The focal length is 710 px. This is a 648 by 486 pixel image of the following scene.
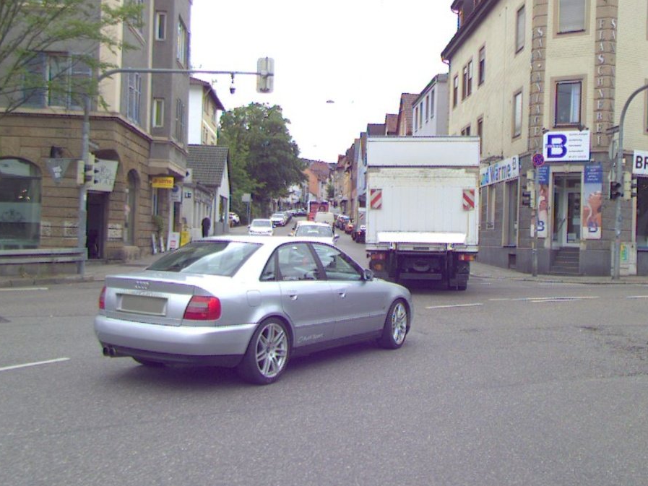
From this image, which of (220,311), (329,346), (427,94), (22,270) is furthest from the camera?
(427,94)

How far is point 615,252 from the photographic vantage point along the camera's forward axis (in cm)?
2389

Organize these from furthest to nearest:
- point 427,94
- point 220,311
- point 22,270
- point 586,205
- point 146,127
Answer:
point 427,94
point 146,127
point 586,205
point 22,270
point 220,311

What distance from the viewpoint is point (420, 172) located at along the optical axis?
614 inches

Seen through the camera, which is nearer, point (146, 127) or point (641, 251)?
point (641, 251)

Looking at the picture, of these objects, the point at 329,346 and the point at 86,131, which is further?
the point at 86,131

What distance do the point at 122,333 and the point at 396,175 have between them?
10.5 meters

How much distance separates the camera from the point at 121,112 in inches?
927

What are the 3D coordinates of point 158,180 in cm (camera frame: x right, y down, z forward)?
(-654, -239, 2824)

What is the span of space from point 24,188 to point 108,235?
601 centimetres

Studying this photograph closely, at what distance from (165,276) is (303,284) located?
1601 millimetres

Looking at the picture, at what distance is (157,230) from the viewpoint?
1197 inches

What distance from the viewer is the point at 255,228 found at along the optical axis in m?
46.4

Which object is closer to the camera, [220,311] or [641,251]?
[220,311]

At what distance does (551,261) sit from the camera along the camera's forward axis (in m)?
24.9

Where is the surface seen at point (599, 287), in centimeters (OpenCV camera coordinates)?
(675, 105, 1727)

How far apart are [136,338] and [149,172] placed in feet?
76.0

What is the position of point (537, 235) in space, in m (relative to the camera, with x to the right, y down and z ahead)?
(7.62, -0.26, 25.12)

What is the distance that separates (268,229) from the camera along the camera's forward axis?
1840 inches

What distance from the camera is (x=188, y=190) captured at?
129ft

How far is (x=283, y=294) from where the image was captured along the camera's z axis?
694cm

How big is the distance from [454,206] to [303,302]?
29.2ft

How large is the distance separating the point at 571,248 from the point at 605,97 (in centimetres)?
524
